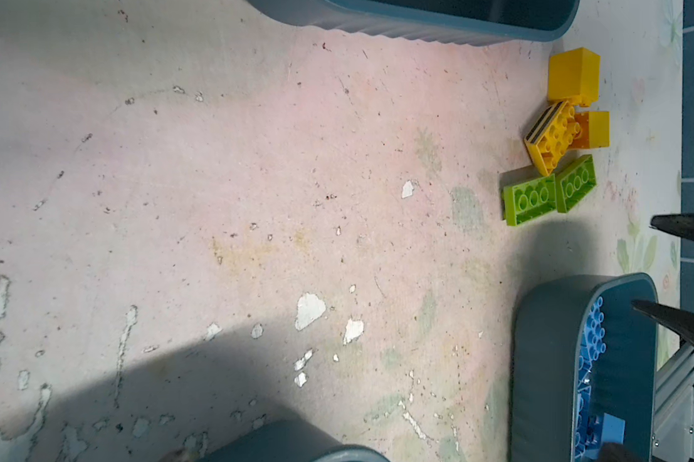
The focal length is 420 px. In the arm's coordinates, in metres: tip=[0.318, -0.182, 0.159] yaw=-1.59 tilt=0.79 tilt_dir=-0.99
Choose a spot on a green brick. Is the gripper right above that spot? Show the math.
Green brick: pixel (528, 197)
Spot straight below the gripper: (194, 315)
Offset right in the picture ≈ 0.265 m
Offset up in the picture ≈ 0.051 m
Picture right, in the arm's axes = (cos(yaw), sin(yaw)) = (cos(-1.59), sin(-1.59)) = (-0.019, -1.000)
Picture up, in the arm's axes = (-sin(yaw), cos(yaw)) = (1.000, -0.019)
Move = offset right × picture right + offset up × picture up = 0.265 × (-0.019, -1.000) + 0.051 × (1.000, -0.019) = (0.046, -0.266) m
Target = tip + move = (0.318, -0.182) + (0.046, -0.266) = (0.364, -0.448) m
Distance to move = √(0.046² + (-0.266)²) = 0.270 m
Lined up (within 0.02 m)? 0.270 ≥ 0.02, so no
